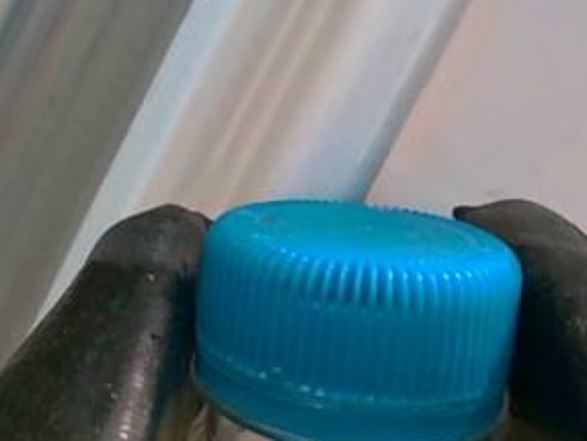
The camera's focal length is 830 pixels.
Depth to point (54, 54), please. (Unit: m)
That's 0.182 metres.
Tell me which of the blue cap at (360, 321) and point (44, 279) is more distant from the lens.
I'd go with point (44, 279).
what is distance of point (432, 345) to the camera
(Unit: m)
I'd say 0.068 metres.
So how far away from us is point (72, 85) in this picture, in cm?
About 17.7 centimetres from the camera.
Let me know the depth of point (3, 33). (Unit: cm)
Its depth is about 19.2 centimetres.
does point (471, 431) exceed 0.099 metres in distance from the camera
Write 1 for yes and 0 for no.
0
